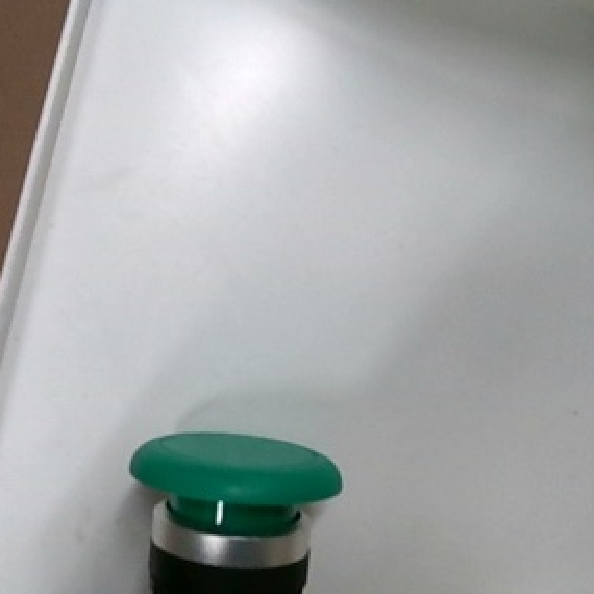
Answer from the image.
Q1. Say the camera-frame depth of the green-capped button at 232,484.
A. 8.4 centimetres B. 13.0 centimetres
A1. B. 13.0 centimetres

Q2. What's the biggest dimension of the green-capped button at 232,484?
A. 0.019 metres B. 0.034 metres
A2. B. 0.034 metres

